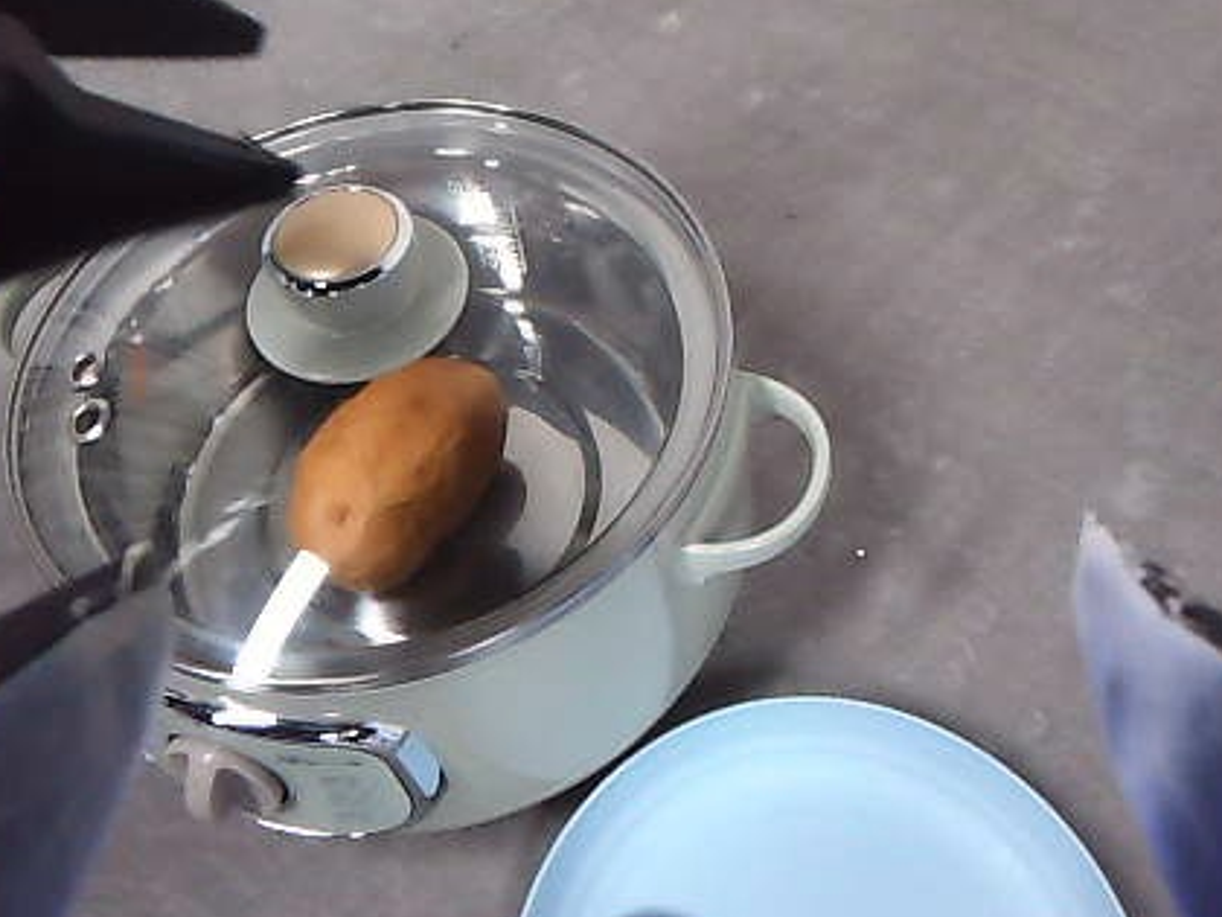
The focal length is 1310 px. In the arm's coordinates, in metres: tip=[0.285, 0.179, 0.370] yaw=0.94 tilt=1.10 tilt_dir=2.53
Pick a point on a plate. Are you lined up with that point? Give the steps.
Plate: pixel (839, 842)
Going straight down, the gripper lands: below the picture
Offset right in the picture ≈ 0.063 m
Offset up in the picture ≈ 0.103 m
Picture right, in the arm's axes = (cos(yaw), sin(yaw)) = (cos(0.94), sin(0.94)) = (0.590, 0.808)
Picture up, in the arm's axes = (-sin(yaw), cos(yaw)) = (-0.808, 0.590)
Move = offset right × picture right + offset up × picture up = 0.063 × (0.590, 0.808) + 0.103 × (-0.808, 0.590) = (-0.046, 0.112) m
Goal = tip + move = (0.285, 0.179) + (-0.046, 0.112) = (0.239, 0.291) m
Distance to move = √((-0.046)² + 0.112²) = 0.121 m
Lined up (within 0.02 m)? 0.121 ≥ 0.02, so no
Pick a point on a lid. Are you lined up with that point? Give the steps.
Lid: pixel (155, 429)
Going straight down, the gripper lands: below the picture
Offset right in the picture ≈ -0.183 m
Offset up in the picture ≈ 0.225 m
Picture right, in the arm's axes = (cos(yaw), sin(yaw)) = (cos(0.94), sin(0.94)) = (0.590, 0.808)
Picture up, in the arm's axes = (-sin(yaw), cos(yaw)) = (-0.808, 0.590)
Move = offset right × picture right + offset up × picture up = -0.183 × (0.590, 0.808) + 0.225 × (-0.808, 0.590) = (-0.290, -0.015) m
Goal = tip + move = (0.285, 0.179) + (-0.290, -0.015) = (-0.005, 0.164) m
Distance to move = √((-0.290)² + (-0.015)²) = 0.290 m
Lined up (within 0.02 m)? 0.290 ≥ 0.02, so no
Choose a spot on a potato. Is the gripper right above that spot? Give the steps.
Potato: pixel (400, 464)
Going straight down, the gripper lands: below the picture
Offset right in the picture ≈ -0.087 m
Offset up in the picture ≈ 0.198 m
Picture right, in the arm's axes = (cos(yaw), sin(yaw)) = (cos(0.94), sin(0.94)) = (0.590, 0.808)
Picture up, in the arm's axes = (-sin(yaw), cos(yaw)) = (-0.808, 0.590)
Move = offset right × picture right + offset up × picture up = -0.087 × (0.590, 0.808) + 0.198 × (-0.808, 0.590) = (-0.211, 0.047) m
Goal = tip + move = (0.285, 0.179) + (-0.211, 0.047) = (0.074, 0.226) m
Distance to move = √((-0.211)² + 0.047²) = 0.216 m
Lined up (within 0.02 m)? 0.216 ≥ 0.02, so no
